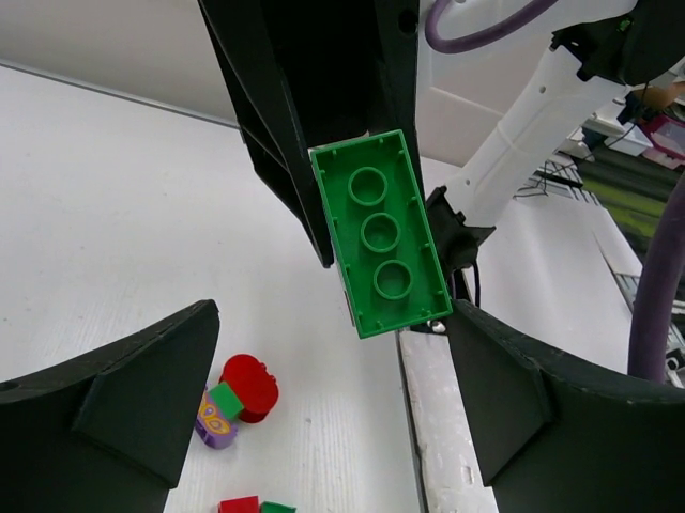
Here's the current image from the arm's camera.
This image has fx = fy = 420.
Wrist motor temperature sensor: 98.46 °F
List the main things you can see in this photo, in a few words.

Toy bricks, black grippers, white robot arm, purple cable, white table

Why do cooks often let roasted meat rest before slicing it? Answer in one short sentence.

Resting helps the meat keep more of its juices when it is cut.

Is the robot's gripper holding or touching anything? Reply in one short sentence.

The view shows a green toy brick that seems to be held by another black gripper, while the jaws at the photo's edge don't clearly hold anything.

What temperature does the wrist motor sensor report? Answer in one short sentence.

The wrist motor sensor reports 98.46 °F.

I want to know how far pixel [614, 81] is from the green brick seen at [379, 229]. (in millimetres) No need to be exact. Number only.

346

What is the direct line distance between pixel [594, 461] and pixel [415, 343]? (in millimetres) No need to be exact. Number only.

487

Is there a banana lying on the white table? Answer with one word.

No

